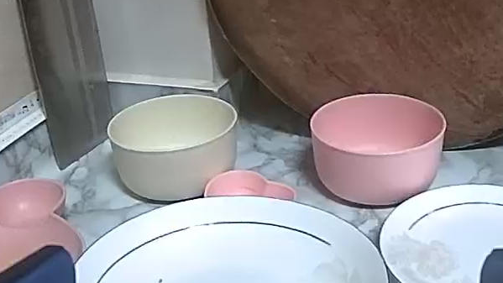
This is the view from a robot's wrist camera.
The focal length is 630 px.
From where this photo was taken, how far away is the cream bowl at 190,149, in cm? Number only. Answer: 49.6
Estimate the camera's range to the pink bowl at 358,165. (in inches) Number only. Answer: 18.9
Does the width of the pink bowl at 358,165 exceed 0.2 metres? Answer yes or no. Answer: no
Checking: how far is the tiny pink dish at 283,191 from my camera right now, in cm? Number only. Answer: 49.7
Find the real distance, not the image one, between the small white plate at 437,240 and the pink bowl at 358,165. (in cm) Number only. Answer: 8.4
